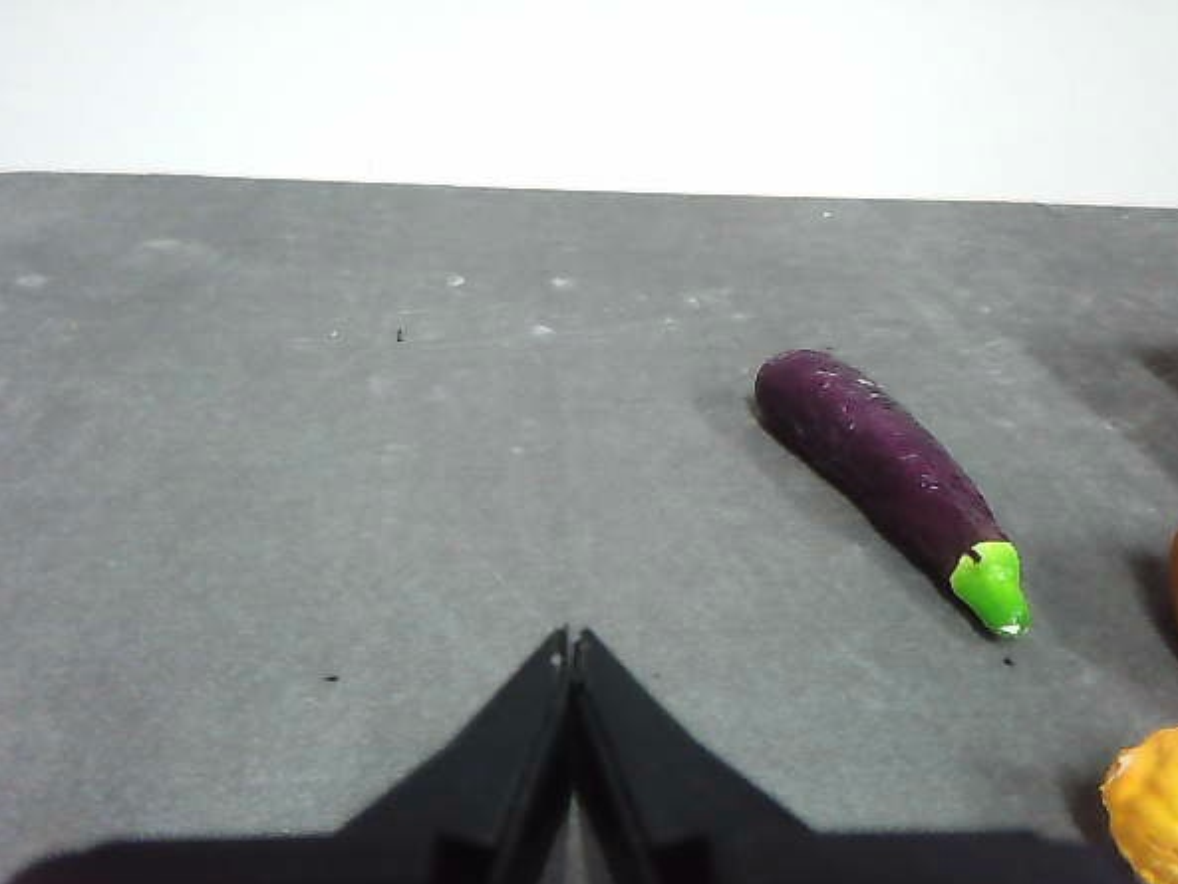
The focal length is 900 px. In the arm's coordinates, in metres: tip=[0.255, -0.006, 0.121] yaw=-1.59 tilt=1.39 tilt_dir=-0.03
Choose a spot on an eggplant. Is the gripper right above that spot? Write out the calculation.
Eggplant: pixel (819, 406)
Spot straight below the gripper: below the image
Gap right in the image: about 0.110 m
Gap up in the image: about 0.247 m
Image right, in the arm's axes = (cos(yaw), sin(yaw)) = (cos(-1.59), sin(-1.59)) = (-0.019, -1.000)
Image up, in the arm's axes = (-sin(yaw), cos(yaw)) = (1.000, -0.019)
Move = gap right * image right + gap up * image up = 0.110 * (-0.019, -1.000) + 0.247 * (1.000, -0.019) = (0.245, -0.115) m
Target = tip + move = (0.255, -0.006) + (0.245, -0.115) = (0.500, -0.121) m
Distance to move = sqrt(0.245^2 + (-0.115)^2) = 0.271 m
Lined up (within 0.02 m)? 0.271 >= 0.02, so no
